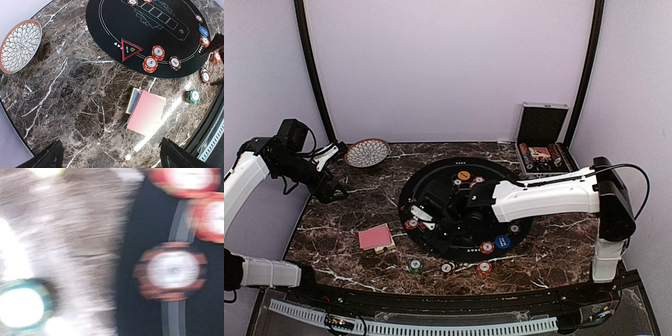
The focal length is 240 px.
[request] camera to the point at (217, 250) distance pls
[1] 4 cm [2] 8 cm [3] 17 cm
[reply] [3]
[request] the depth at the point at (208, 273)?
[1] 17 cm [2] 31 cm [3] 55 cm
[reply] [1]
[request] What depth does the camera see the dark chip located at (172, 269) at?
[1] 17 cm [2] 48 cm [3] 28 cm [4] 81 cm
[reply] [1]
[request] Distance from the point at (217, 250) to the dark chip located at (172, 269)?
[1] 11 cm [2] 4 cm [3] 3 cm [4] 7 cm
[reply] [2]
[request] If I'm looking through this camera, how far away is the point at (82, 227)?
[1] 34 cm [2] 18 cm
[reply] [2]
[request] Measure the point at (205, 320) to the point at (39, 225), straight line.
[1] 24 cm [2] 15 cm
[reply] [2]
